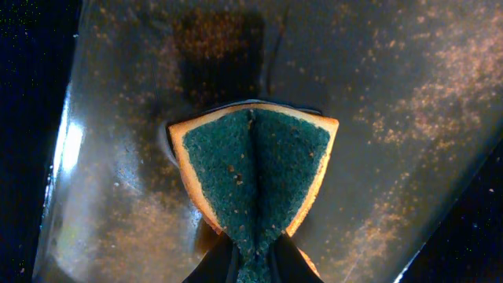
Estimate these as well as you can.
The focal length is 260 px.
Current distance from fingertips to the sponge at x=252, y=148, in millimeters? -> 33
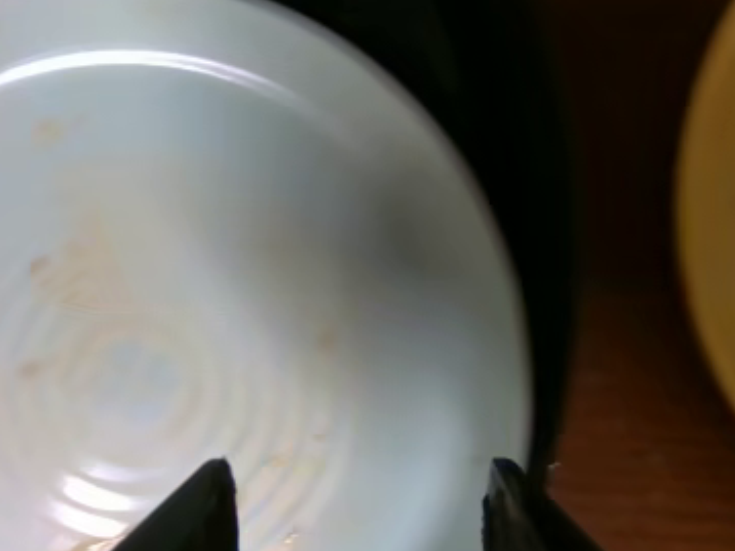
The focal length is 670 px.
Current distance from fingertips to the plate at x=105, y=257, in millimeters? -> 103
